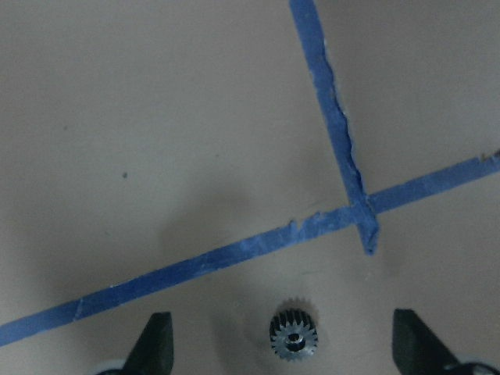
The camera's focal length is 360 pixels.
[request] Tell me if the tape crossing seen at x=361, y=213 is further right than the fingers. (Y/N)
[reply] Y
[request] Move the jaws to point at the loose gear seen at x=293, y=338: how far each way in metres?
[reply] It needs 0.007 m to the right and 0.014 m down.
[request] Up-down offset from the TCP line to the tape crossing seen at x=361, y=213, per the wrist camera in metres?
[reply] 0.045 m up in the tool frame.
[request] Please report the distance between the lens and the tape crossing seen at x=361, y=213. (Unit: metres)
[reply] That's 0.165 m.
